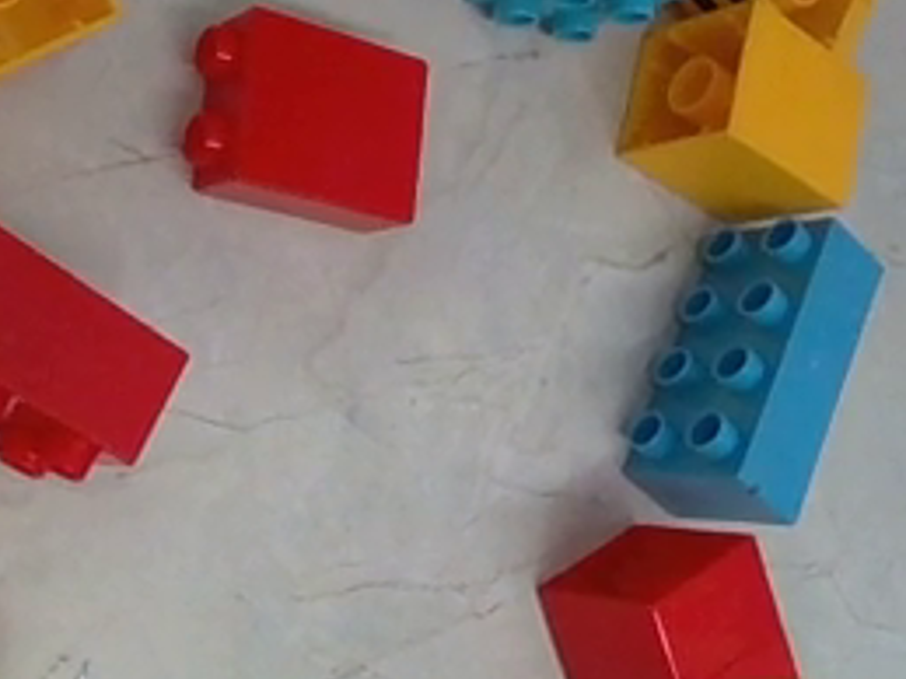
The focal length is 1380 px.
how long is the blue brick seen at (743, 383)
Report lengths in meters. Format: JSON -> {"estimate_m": 0.064}
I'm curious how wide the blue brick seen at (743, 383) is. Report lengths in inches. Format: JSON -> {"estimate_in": 1.4}
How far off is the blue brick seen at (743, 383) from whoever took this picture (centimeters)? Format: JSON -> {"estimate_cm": 27.6}
